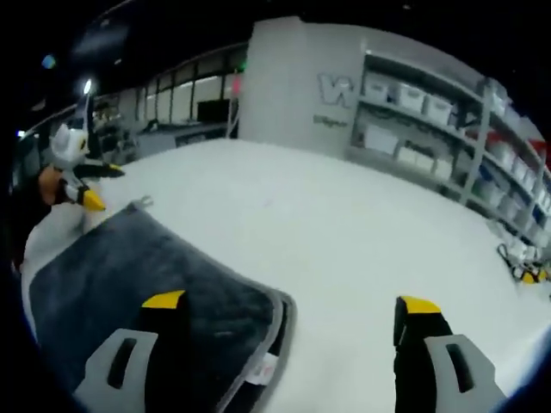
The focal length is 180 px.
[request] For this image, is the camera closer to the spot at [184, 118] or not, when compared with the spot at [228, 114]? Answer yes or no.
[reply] no
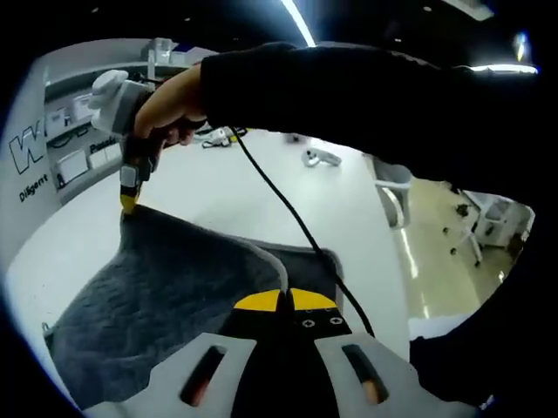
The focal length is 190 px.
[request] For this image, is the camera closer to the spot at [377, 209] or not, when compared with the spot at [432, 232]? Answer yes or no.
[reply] yes
